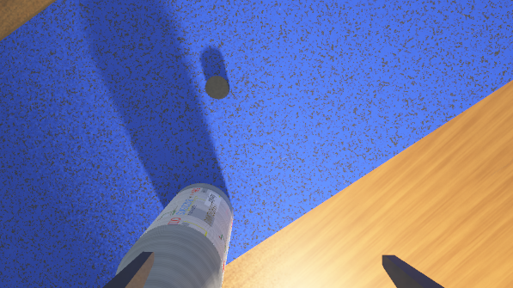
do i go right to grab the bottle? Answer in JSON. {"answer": false}
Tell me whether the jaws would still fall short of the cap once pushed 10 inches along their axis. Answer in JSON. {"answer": false}
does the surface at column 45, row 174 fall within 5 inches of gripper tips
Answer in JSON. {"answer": false}
